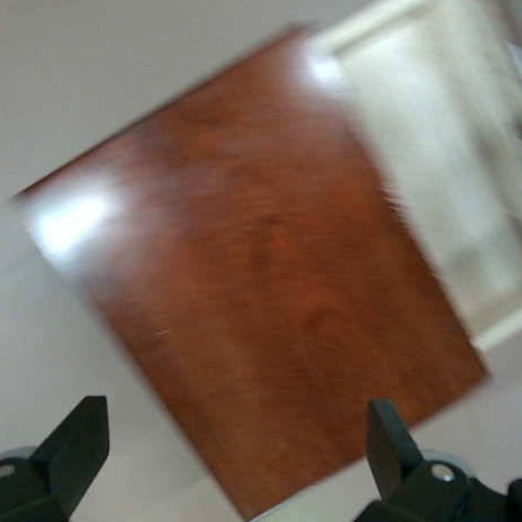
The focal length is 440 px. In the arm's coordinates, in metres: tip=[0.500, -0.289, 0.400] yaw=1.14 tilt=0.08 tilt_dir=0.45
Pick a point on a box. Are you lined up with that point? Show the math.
Box: pixel (262, 317)
Spot straight below the gripper: (237, 298)
Offset right in the image ≈ 0.019 m
Offset up in the image ≈ -0.018 m
Image right, in the arm's axes = (cos(yaw), sin(yaw)) = (cos(1.14), sin(1.14)) = (0.418, 0.909)
Image up, in the arm's axes = (-sin(yaw), cos(yaw)) = (-0.909, 0.418)
Move = offset right · image right + offset up · image up = 0.019 · (0.418, 0.909) + (-0.018) · (-0.909, 0.418) = (0.024, 0.010) m
New position = tip + move = (0.500, -0.289) + (0.024, 0.010) = (0.524, -0.279) m
Length of the move = √(0.024² + 0.010²) = 0.026 m
Lined up (within 0.02 m)? 0.026 ≥ 0.02, so no
